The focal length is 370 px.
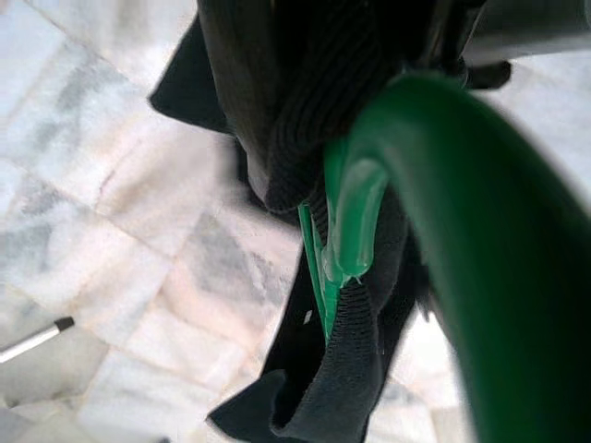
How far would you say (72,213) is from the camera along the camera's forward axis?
785 mm

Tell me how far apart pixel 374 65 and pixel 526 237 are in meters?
0.050

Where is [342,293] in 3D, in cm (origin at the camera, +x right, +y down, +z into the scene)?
(1.4, 2.0, 11.6)

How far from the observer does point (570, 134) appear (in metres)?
0.703

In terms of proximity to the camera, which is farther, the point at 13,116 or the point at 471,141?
the point at 13,116

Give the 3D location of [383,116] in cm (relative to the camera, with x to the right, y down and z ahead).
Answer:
(2.0, -2.6, 8.5)

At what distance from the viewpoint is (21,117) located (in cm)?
73.3

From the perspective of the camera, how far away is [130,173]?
756 millimetres

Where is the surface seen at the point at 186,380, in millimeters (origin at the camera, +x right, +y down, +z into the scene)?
(-263, 363, 885)

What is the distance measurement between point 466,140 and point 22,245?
97.9 cm

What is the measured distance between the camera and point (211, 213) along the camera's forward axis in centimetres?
77.1

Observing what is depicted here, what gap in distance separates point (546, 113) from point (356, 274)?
782 mm

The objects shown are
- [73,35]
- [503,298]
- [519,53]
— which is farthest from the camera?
[73,35]

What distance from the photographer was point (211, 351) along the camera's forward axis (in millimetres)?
859

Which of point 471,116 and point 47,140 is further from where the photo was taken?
point 47,140

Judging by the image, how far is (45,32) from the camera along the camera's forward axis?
691mm

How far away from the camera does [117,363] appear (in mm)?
879

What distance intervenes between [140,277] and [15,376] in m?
0.436

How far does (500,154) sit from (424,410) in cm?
96.3

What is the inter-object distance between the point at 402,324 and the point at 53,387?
41.09 inches

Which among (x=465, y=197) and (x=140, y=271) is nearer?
(x=465, y=197)

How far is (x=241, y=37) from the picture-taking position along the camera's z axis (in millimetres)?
87

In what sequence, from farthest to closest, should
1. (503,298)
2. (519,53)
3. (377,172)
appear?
(519,53) > (377,172) > (503,298)
